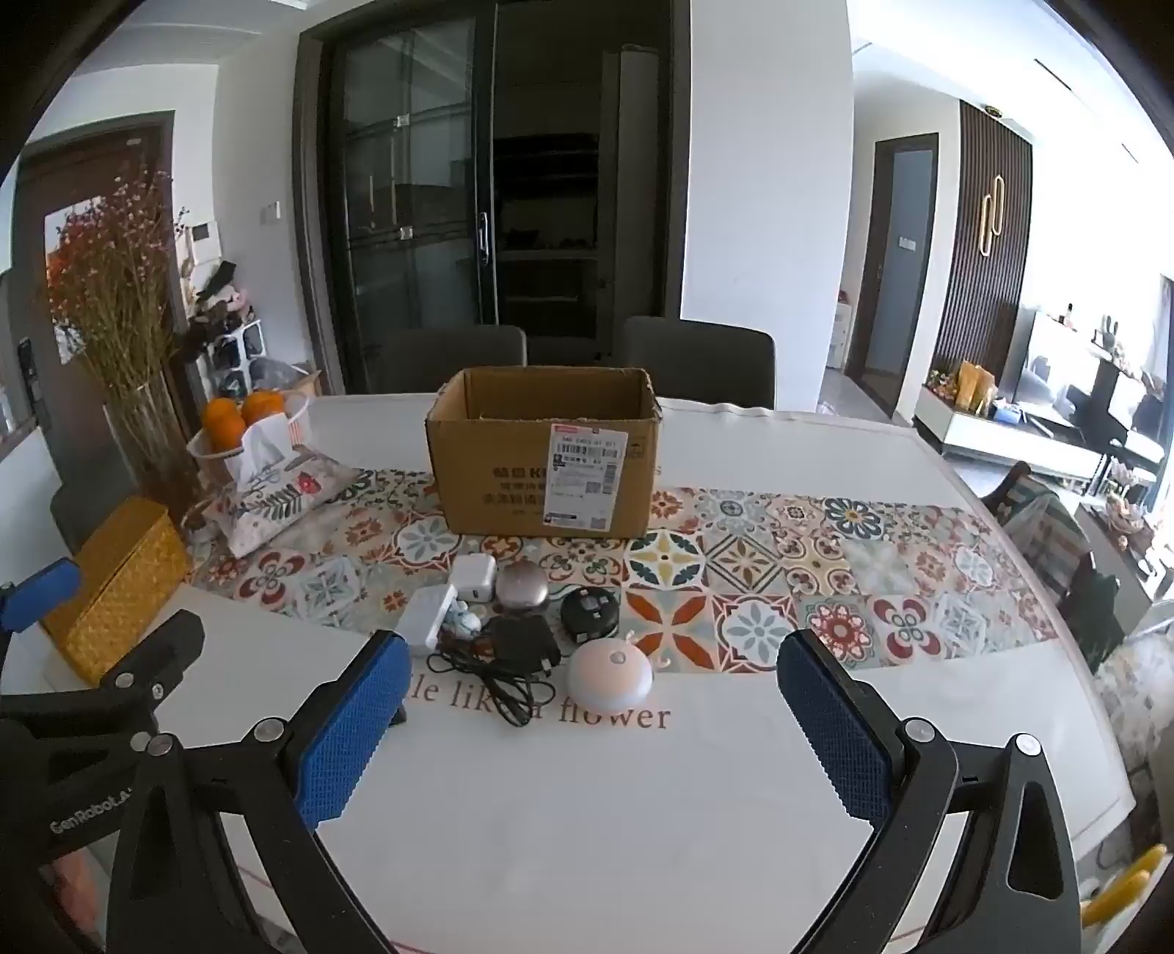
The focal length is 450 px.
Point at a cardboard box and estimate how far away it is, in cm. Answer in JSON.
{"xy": [523, 445], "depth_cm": 43.4}
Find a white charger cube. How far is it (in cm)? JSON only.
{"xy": [475, 571], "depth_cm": 42.8}
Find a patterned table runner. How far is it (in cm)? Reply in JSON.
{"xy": [894, 584], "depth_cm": 44.6}
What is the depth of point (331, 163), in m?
1.232
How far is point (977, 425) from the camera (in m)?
1.879
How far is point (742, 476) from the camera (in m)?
0.627
